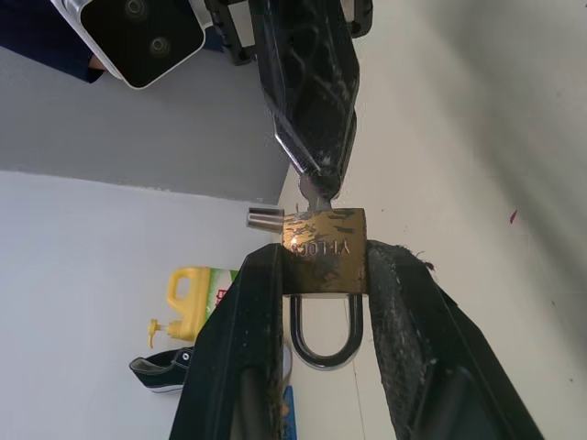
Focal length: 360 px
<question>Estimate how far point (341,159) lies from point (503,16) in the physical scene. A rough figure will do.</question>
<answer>0.18m</answer>
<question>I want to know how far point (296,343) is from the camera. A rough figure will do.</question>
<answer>0.10m</answer>
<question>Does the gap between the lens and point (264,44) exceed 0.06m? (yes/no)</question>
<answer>yes</answer>
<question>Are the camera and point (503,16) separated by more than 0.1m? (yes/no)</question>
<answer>yes</answer>
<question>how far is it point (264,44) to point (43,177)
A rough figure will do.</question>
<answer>0.89m</answer>
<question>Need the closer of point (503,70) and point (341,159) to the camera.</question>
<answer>point (341,159)</answer>
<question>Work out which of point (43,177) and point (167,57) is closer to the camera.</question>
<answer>point (167,57)</answer>
